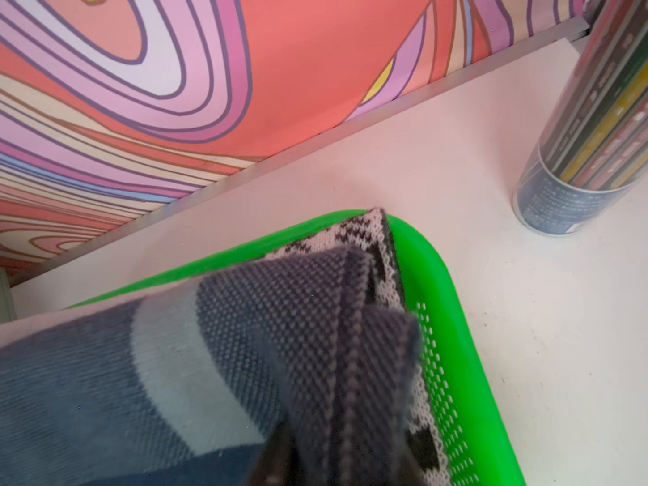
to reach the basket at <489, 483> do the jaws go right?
yes
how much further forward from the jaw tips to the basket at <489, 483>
around 24 mm
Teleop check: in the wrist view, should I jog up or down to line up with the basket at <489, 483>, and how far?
63 mm down
